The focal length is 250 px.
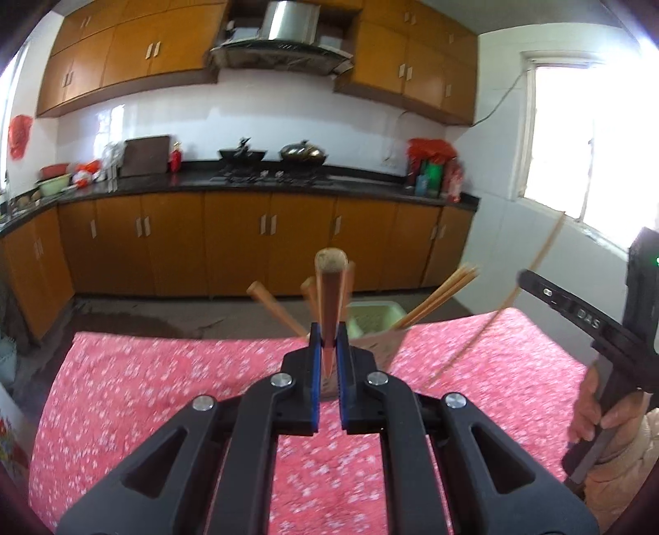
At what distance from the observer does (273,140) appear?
1.663m

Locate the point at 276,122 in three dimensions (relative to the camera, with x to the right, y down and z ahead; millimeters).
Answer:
(-374, -1074, 1606)

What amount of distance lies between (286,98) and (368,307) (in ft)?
5.904

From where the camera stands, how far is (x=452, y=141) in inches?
74.76

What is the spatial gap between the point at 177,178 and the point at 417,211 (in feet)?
5.188

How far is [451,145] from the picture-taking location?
187.1 cm

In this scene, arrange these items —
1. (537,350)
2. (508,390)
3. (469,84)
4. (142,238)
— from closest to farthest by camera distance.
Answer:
(508,390) → (537,350) → (142,238) → (469,84)

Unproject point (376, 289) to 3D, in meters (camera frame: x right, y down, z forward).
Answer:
(0.355, 0.156, 1.826)

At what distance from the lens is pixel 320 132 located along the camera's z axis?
1.727 meters

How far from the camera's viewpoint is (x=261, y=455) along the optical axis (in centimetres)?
4.4

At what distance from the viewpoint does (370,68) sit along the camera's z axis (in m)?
1.258

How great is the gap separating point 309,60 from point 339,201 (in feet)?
3.252

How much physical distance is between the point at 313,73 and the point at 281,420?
206.2cm

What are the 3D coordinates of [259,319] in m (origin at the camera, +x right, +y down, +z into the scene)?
(-0.408, 0.307, 1.454)

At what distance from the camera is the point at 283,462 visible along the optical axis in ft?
0.817

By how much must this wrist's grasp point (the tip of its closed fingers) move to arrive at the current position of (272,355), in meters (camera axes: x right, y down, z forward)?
(-0.098, 0.120, 0.293)

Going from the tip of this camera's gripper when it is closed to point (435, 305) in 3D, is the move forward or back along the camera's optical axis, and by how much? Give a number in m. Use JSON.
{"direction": "forward", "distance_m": 0.158}

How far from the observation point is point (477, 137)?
62.97 inches

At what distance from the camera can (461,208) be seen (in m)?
1.688

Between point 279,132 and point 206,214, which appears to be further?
point 279,132

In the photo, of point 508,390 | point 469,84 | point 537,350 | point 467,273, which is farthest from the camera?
point 469,84

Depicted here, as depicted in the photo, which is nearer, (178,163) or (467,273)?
(467,273)

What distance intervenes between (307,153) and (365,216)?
0.530 meters

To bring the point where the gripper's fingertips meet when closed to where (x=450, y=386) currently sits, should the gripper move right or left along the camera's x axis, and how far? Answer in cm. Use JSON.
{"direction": "right", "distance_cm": 22.9}

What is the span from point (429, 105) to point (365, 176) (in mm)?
804

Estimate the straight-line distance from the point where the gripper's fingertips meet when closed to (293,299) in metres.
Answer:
1.581

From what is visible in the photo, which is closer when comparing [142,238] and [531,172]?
[142,238]
